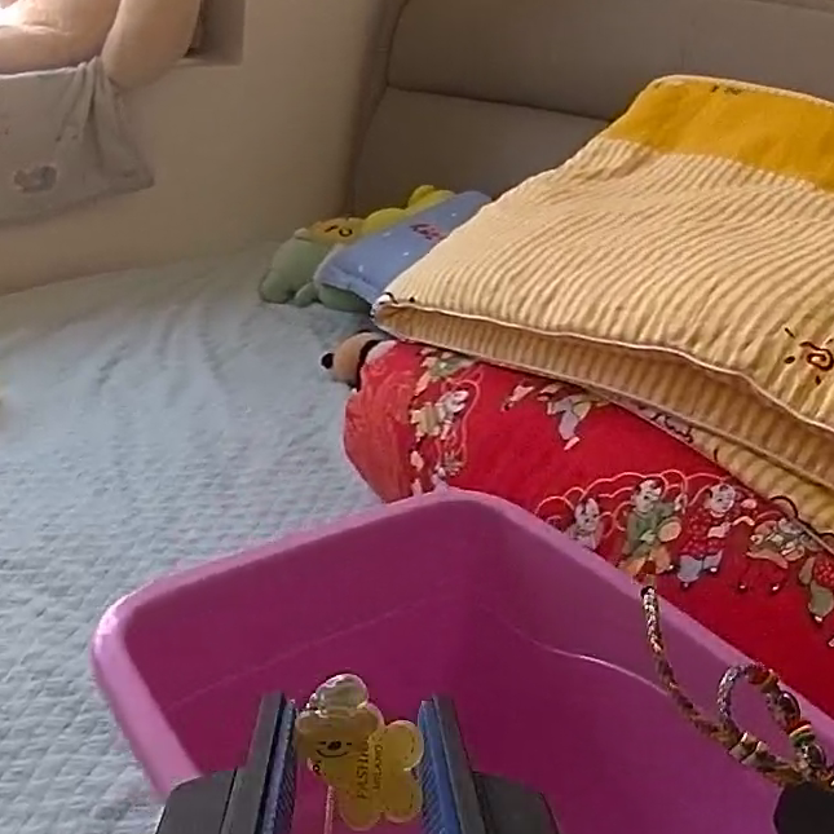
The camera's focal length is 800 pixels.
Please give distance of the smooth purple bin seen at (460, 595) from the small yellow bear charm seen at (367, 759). That's roughly 0.366 m.
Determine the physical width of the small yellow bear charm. roughly 0.016 m
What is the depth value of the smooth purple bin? About 0.477 m.
